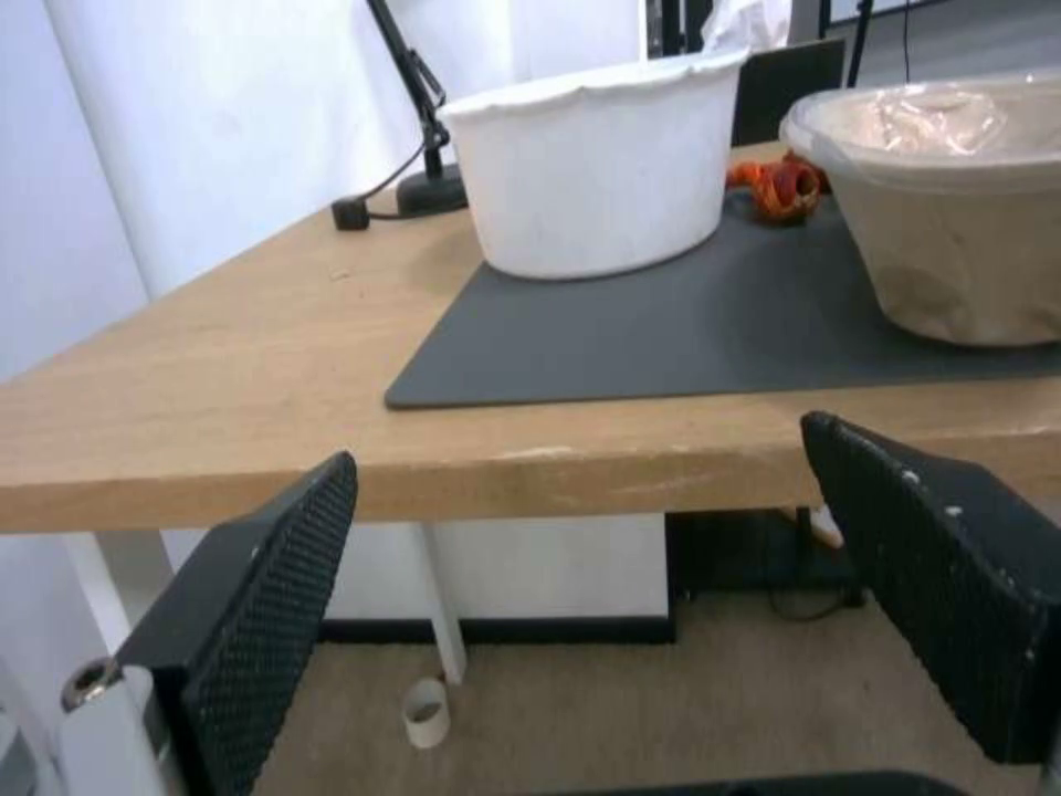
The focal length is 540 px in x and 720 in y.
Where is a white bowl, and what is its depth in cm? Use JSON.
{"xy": [595, 169], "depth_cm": 31.6}
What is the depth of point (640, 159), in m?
0.317
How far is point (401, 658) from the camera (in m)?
1.159
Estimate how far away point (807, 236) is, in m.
0.354
